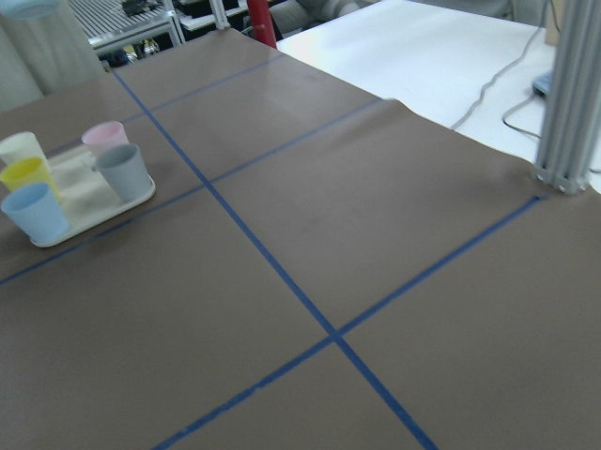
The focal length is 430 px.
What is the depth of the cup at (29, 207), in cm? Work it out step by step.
Actual size: about 10.0 cm
Edges: (19, 188), (48, 241)
Size in pixels = sqrt((48 - 19)^2 + (241 - 188)^2) = 60 px
Depth = focal length * actual size / size in pixels = 430 * 10.0 / 60 = 71.7 cm
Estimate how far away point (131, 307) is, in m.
0.581
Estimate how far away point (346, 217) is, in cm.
63.9
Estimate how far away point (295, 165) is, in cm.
76.3
